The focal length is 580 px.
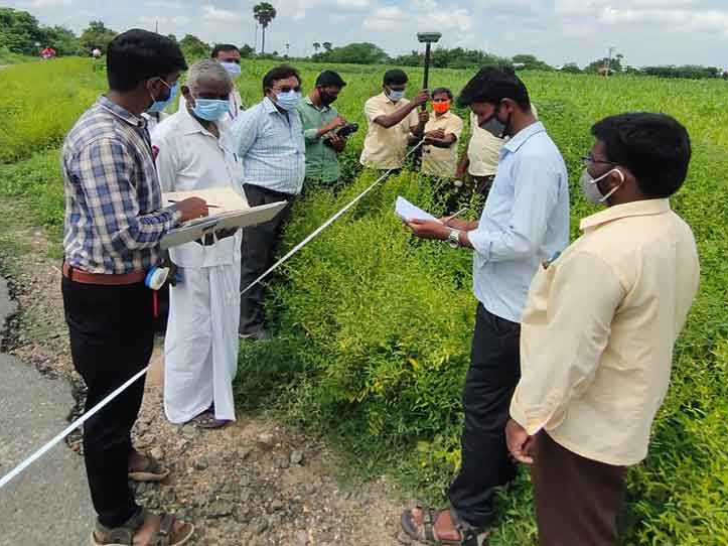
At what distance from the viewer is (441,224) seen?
2518 millimetres

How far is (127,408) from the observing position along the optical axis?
2.27 metres

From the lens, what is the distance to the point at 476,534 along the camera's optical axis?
2.40 metres

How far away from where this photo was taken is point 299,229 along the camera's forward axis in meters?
4.44

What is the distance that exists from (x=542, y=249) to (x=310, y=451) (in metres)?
1.62

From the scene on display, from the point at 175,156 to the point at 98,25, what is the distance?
78120 mm

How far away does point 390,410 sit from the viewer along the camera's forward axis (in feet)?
9.82

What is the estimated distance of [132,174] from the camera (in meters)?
1.99

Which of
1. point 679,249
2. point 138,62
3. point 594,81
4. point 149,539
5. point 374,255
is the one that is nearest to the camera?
point 679,249

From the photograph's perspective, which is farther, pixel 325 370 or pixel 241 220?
pixel 325 370

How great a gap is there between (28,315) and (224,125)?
2467 mm

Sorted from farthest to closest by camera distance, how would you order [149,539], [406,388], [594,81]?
[594,81] → [406,388] → [149,539]

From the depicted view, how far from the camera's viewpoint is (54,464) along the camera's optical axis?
2808 millimetres

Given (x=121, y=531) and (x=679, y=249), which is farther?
(x=121, y=531)

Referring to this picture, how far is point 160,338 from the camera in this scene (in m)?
4.23

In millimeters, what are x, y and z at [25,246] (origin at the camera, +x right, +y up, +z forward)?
(-3449, 272, 5806)

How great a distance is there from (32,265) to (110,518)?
384 centimetres

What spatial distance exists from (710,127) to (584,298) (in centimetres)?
911

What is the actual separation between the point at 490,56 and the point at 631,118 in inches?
1419

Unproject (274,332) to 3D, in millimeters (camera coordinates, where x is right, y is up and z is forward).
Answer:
(-629, -420, 4037)

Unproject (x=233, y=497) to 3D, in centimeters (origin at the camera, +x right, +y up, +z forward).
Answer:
(-62, -106, 271)

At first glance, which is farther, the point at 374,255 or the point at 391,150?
the point at 391,150

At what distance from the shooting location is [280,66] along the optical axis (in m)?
4.21
